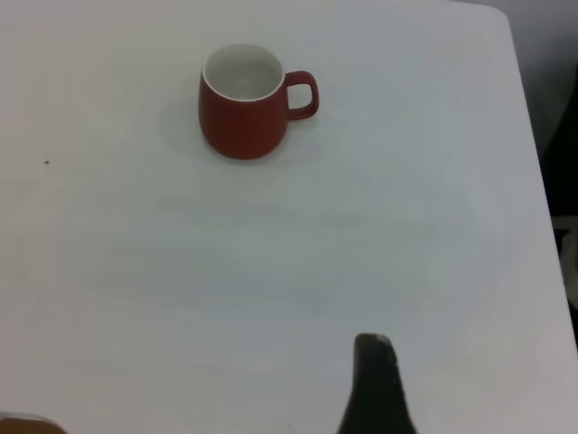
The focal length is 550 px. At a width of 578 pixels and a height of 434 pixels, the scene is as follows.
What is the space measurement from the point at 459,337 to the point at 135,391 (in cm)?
27.7

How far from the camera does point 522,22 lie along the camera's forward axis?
0.807 m

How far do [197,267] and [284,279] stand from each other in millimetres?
81

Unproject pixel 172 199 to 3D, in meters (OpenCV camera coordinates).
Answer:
(-0.110, -0.022, 0.543)

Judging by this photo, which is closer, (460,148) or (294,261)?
(294,261)

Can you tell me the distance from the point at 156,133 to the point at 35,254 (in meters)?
0.172

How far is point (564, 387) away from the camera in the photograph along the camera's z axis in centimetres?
46.3

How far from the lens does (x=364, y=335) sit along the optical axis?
47.8cm

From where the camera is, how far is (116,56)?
636mm

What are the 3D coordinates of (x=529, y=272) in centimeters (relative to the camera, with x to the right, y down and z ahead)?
(22.9, 4.8, 51.7)

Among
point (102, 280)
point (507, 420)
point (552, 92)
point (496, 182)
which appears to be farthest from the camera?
point (552, 92)

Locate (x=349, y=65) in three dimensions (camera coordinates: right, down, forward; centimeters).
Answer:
(7.6, -18.3, 64.5)

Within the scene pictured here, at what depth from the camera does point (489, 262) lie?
52.0cm

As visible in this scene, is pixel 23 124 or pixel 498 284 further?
pixel 23 124

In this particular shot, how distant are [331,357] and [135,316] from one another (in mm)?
173

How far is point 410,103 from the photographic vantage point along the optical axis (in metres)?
0.619

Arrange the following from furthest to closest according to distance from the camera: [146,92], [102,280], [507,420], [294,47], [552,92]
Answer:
[552,92], [294,47], [146,92], [102,280], [507,420]

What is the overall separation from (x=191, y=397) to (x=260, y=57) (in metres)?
0.329

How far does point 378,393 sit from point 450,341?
408mm

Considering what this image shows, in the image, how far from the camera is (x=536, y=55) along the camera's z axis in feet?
2.827

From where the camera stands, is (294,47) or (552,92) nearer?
(294,47)

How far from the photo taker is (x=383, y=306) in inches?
19.44

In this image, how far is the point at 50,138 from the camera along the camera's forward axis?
1.883ft
